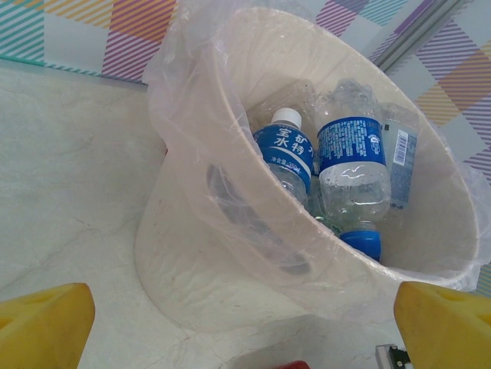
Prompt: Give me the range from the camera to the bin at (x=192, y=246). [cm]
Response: About 23.9 centimeters.

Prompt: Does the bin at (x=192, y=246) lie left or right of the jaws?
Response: I'd say left.

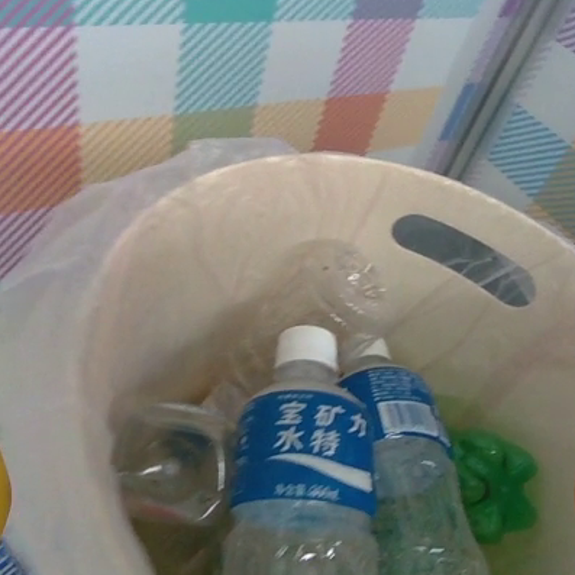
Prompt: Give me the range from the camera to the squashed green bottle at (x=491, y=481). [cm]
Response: About 31.4 centimeters.

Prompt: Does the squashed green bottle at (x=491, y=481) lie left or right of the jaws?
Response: I'd say right.

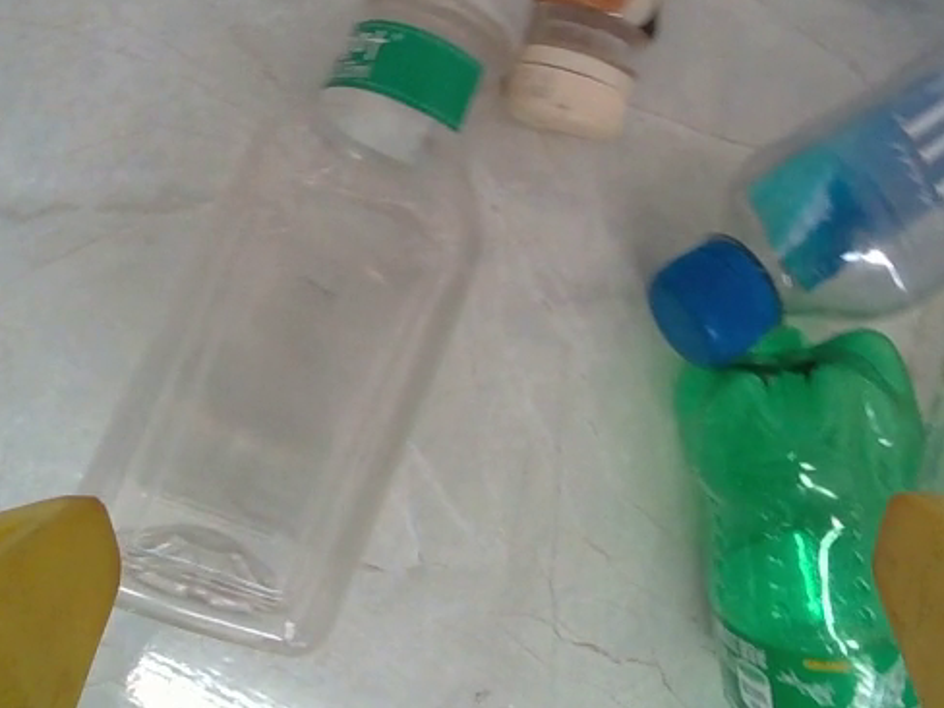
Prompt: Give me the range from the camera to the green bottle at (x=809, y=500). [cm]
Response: About 18.5 centimeters.

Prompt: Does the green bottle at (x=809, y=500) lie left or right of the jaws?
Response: I'd say right.

